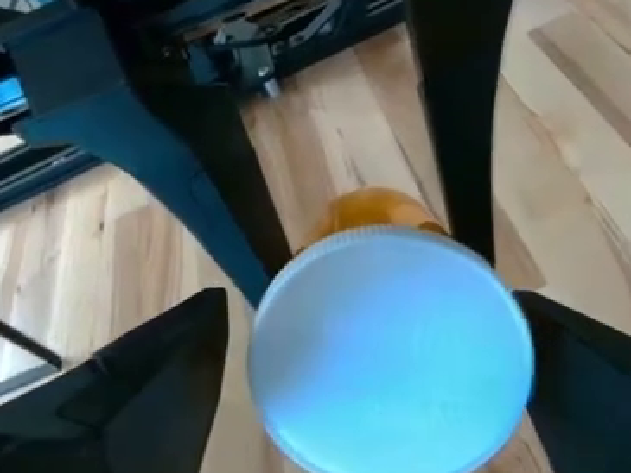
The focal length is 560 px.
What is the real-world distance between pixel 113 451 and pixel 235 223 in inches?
2.74

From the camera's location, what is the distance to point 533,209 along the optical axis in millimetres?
342

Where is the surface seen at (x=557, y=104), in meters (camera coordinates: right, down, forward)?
(0.168, -0.092, 0.380)

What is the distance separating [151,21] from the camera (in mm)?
116

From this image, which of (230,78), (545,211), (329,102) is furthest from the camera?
(230,78)

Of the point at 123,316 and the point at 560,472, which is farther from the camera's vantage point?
the point at 123,316

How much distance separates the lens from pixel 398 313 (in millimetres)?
86

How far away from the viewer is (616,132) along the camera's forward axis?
0.350 m

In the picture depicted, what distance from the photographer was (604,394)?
0.076 meters

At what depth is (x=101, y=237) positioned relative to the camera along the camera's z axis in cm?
49.2

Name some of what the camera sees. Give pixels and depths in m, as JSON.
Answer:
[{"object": "white cap", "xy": [389, 358], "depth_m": 0.087}]

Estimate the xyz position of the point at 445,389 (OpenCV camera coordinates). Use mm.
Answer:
(20, 24, 87)

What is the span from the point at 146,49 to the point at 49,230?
46.2 cm

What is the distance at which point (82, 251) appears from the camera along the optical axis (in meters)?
0.492

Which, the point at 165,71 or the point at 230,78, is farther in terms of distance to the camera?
the point at 230,78

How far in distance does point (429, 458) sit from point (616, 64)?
381mm

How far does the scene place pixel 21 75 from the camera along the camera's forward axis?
10.7 centimetres
